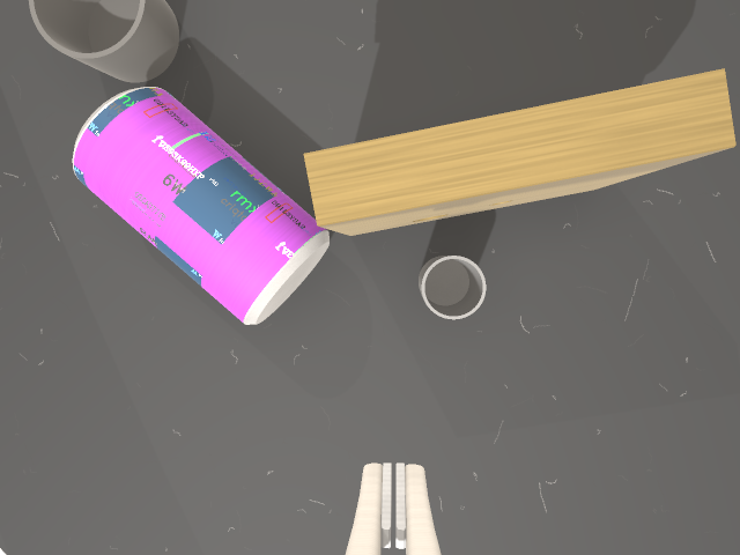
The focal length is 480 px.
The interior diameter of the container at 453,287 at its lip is 2.8 centimetres.
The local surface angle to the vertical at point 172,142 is 56 degrees.
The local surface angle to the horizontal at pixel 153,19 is 86 degrees.
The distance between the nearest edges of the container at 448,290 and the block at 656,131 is 2.1 centimetres.
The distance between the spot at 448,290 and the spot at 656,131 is 13.8 centimetres.
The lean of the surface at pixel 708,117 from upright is 90 degrees.
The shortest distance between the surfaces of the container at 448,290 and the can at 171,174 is 5.2 centimetres.
